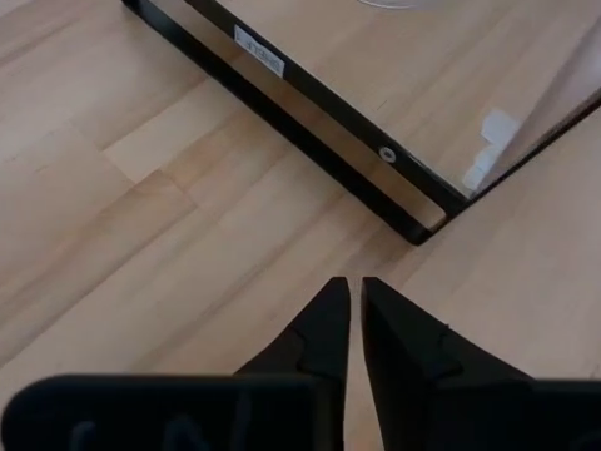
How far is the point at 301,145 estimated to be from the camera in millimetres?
204

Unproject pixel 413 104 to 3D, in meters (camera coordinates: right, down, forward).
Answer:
(0.047, -0.050, 0.165)

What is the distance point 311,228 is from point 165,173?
0.071 meters

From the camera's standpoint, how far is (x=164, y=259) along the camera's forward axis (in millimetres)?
174

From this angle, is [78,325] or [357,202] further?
[357,202]

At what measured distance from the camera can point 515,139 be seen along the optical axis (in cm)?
16.7

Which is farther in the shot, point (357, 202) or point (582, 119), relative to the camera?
point (582, 119)

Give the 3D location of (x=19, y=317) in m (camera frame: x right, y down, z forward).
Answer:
(-0.107, 0.035, 0.158)

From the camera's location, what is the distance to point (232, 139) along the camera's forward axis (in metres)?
0.200

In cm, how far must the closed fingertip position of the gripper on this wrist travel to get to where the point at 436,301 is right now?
8.8

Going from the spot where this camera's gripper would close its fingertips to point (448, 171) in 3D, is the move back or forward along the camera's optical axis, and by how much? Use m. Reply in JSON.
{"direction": "forward", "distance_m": 0.047}

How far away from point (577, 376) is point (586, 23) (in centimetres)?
17.6

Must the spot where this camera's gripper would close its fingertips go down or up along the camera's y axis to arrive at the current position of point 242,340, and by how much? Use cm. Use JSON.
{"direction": "down", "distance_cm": 2.6}

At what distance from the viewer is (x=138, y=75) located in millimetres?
206

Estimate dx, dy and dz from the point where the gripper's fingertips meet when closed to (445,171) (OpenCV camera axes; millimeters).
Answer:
(41, -42, 47)

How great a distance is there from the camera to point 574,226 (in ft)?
0.679

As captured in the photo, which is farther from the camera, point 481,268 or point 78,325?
point 481,268

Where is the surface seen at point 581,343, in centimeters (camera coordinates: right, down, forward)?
(13.4, 5.6, 18.4)

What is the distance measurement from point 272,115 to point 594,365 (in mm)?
196

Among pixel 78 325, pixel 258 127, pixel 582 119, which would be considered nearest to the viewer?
pixel 78 325

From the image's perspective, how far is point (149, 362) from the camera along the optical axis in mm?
158

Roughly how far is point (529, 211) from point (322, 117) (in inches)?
4.70

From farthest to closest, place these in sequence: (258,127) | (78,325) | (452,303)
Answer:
(258,127) > (452,303) > (78,325)

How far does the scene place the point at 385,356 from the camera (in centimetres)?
8.0

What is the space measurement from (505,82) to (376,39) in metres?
0.061

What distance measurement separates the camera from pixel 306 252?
0.183 m
